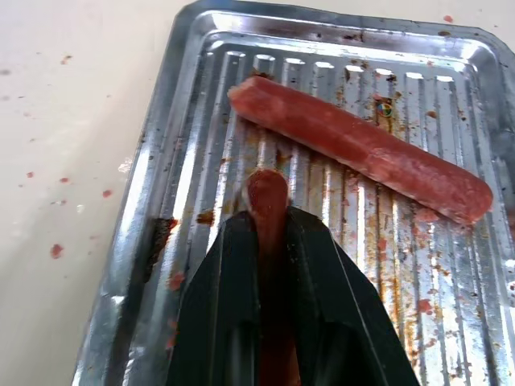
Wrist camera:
The physical length of the brighter red sausage at (x=362, y=151) comes to roughly 4.1 inches.
Width-wise, the brighter red sausage at (x=362, y=151) comes in at 0.7 inches.
The distance from the camera to the dark reddish-brown sausage at (x=267, y=196) is 3.8 inches.
